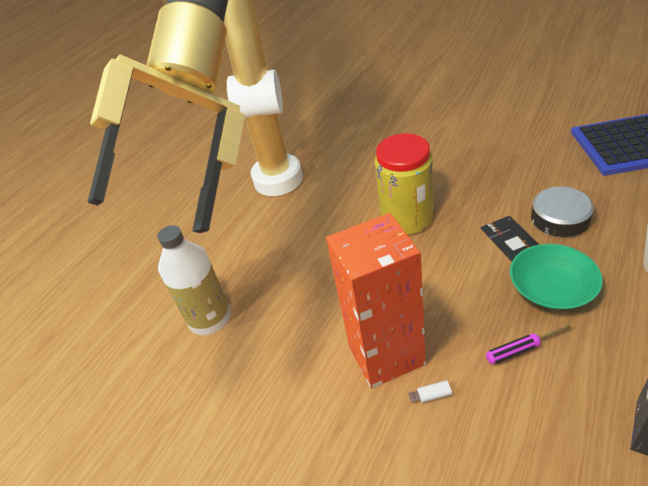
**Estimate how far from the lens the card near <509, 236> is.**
83.8cm.

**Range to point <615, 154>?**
91.0cm.

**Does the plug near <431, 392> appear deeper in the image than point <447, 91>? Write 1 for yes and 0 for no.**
0

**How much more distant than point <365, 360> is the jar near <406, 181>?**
14.6cm.

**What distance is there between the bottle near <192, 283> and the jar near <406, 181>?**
33.1cm.

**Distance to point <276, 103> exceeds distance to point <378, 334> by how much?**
24.8cm.

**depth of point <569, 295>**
74.2cm.

